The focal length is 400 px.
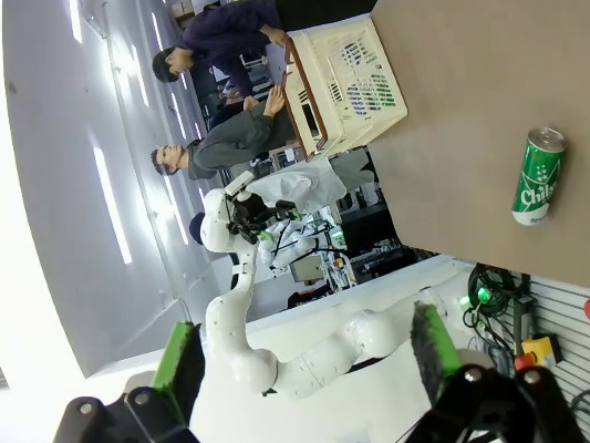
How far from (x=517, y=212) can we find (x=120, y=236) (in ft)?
10.583

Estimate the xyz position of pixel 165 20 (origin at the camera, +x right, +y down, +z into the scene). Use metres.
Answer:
(-2.291, -3.473, 6.074)

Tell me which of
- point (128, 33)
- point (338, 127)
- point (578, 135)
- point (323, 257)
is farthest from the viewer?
point (128, 33)

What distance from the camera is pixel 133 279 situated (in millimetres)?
3168

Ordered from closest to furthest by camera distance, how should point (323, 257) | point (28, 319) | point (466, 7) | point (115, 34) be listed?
point (466, 7) < point (28, 319) < point (323, 257) < point (115, 34)

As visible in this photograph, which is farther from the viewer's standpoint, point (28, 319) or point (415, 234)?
point (28, 319)

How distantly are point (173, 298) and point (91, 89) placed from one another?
2.256 meters

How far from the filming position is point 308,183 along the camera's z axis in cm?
211.6

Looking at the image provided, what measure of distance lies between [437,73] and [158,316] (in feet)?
11.036

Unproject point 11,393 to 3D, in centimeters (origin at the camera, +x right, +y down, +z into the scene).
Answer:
(-183.5, 110.9, 192.5)

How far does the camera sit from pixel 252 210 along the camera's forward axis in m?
1.024

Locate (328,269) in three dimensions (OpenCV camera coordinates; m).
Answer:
(0.314, 0.459, 3.763)

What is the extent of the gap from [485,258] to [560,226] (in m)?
0.261

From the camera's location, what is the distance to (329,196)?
7.225 feet

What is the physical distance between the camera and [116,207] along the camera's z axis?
128.75 inches

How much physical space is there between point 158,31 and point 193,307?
4.389 meters

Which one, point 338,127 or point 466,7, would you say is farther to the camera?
point 338,127

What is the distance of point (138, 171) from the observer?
404.5 centimetres

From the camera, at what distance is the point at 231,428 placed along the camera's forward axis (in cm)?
195.3

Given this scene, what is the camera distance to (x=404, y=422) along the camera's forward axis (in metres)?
2.036

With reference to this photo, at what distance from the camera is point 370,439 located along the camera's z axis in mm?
2019

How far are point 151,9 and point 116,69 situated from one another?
2.354 metres

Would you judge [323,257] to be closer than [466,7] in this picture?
No
